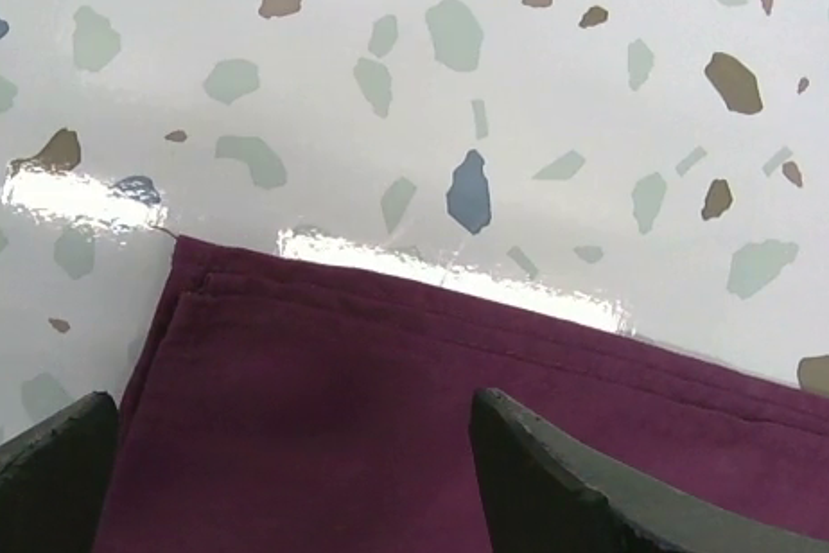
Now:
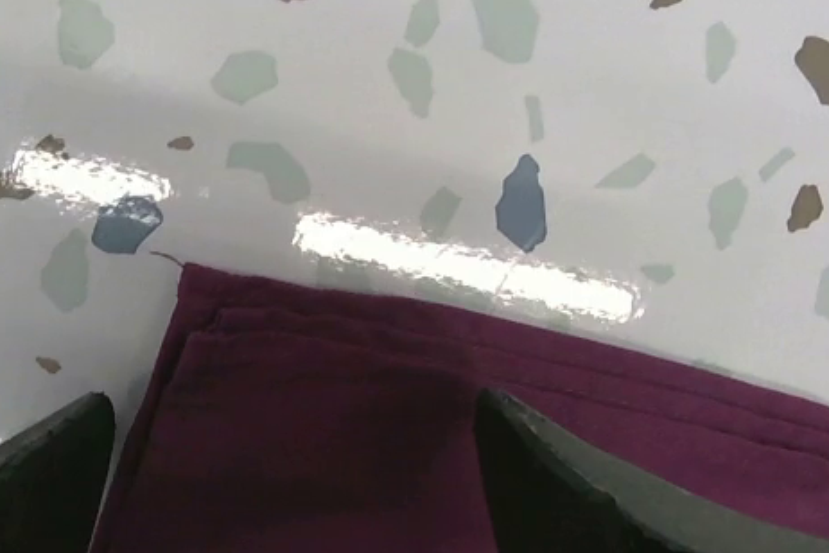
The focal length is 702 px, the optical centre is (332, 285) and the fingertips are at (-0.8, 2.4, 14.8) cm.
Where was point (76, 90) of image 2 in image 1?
[87, 90]
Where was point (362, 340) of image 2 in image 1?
[330, 306]
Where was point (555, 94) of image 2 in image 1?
[498, 98]
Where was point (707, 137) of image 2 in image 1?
[630, 137]
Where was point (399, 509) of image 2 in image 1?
[363, 454]
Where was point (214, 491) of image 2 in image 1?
[201, 434]
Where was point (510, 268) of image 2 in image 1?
[459, 247]
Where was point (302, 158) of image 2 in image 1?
[280, 151]
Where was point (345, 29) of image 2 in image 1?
[317, 42]
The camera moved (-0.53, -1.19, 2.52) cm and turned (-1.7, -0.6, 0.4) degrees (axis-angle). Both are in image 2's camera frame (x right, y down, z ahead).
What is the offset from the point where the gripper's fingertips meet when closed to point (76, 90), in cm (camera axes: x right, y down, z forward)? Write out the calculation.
In image 1: (87, 90)
Lens distortion: small
Corrected for the turn = (87, 90) rotated by (1.7, 0.6, -0.4) degrees = (92, 70)
Parallax in y = 70 - 90 = -20 px
Pixels from centre = 70 - 285 = -215 px
Depth = (focal length × move down - pixels from centre × move ahead) / parallax = (702 × (-1.19) - (-215) × 2.52) / (-20) = (-835.38 - (-541.8)) / (-20) = -293.58 / (-20) = 14.7 cm
Right of the camera = (x - centre x) × depth / focal length = (76 - 332) × 14.7 / 702 = -5.4 cm
Down from the camera = (y - centre y) × depth / focal length = (90 - 285) × 14.7 / 702 = -4.1 cm
Offset = (right, down, depth) - fingertips = (-5.4, -4.1, 14.7) - (-0.8, 2.4, 14.8) = (-4.6, -6.5, -0.1) cm
Would the fingertips close on that exact spot? no
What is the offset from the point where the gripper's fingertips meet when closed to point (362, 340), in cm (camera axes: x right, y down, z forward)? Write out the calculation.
In image 1: (330, 306)
Lens distortion: small
Corrected for the turn = (330, 306) rotated by (1.7, 0.6, -0.4) degrees = (337, 285)
Parallax in y = 285 - 340 = -55 px
Pixels from centre = 285 - 285 = 0 px
Depth = (focal length × move down - pixels from centre × move ahead) / parallax = (702 × (-1.19) - 0 × 2.52) / (-55) = (-835.38 - 0) / (-55) = -835.38 / (-55) = 15.2 cm
Right of the camera = (x - centre x) × depth / focal length = (362 - 332) × 15.2 / 702 = 0.6 cm
Down from the camera = (y - centre y) × depth / focal length = (340 - 285) × 15.2 / 702 = 1.2 cm
Offset = (right, down, depth) - fingertips = (0.6, 1.2, 15.2) - (-0.8, 2.4, 14.8) = (1.4, -1.2, 0.4) cm
Would the fingertips close on that exact spot? maybe
